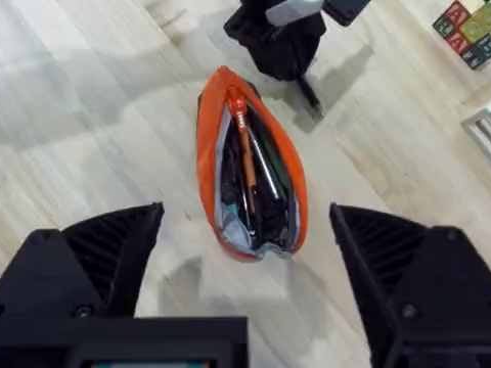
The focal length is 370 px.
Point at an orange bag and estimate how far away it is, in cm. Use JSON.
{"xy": [214, 119], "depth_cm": 40.4}
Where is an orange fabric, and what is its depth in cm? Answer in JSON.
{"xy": [223, 81], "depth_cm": 40.2}
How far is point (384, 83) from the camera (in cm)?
52.4
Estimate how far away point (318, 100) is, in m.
0.50
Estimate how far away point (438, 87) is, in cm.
53.2
